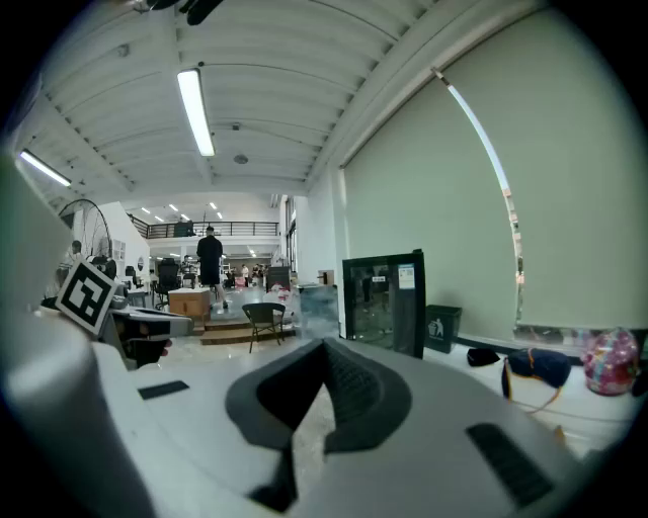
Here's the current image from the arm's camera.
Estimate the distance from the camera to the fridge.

About 66 cm

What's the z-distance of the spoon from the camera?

Not in this picture

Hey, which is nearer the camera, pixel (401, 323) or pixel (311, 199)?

Pixel (401, 323)

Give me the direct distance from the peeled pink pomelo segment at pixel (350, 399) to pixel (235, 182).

Not in frame

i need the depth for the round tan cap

Not in the image

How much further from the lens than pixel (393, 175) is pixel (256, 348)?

About 47 cm

